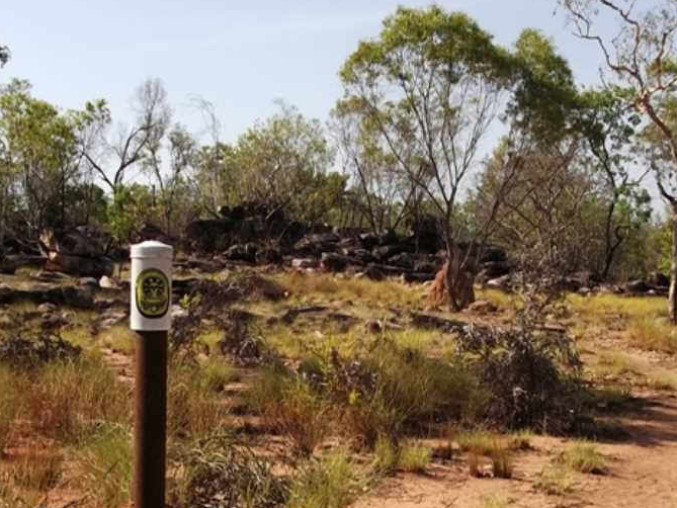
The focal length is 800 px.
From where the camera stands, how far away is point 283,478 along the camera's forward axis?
6105 mm

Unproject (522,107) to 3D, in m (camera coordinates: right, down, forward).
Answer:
(5.87, -4.66, 25.40)

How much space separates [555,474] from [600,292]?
29.2 metres

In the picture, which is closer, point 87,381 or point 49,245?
point 87,381

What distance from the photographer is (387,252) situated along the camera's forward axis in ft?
143

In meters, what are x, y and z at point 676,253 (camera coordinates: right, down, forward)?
(8.99, -0.02, 21.35)

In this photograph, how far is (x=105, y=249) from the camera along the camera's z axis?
116 ft

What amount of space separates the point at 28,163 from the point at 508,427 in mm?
39651

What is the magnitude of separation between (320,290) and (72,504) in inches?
915

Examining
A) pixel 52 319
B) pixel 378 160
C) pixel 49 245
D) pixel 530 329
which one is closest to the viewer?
pixel 530 329

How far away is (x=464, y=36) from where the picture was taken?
21922mm

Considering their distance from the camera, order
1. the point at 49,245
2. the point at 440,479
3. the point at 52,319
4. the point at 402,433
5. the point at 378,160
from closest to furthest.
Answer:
the point at 440,479 < the point at 402,433 < the point at 52,319 < the point at 49,245 < the point at 378,160

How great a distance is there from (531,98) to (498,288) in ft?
36.3

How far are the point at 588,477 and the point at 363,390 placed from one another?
95.5 inches

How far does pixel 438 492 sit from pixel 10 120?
1549 inches

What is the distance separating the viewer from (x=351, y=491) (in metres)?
6.13

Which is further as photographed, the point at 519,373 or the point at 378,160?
the point at 378,160

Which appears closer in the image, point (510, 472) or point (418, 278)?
point (510, 472)

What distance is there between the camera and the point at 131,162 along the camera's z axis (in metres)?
49.6

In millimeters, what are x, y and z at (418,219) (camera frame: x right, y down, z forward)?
(4761, -2085, 47708)

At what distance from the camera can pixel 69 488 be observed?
586 centimetres

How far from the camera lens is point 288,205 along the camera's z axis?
51.1 m

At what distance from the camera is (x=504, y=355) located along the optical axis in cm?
1027
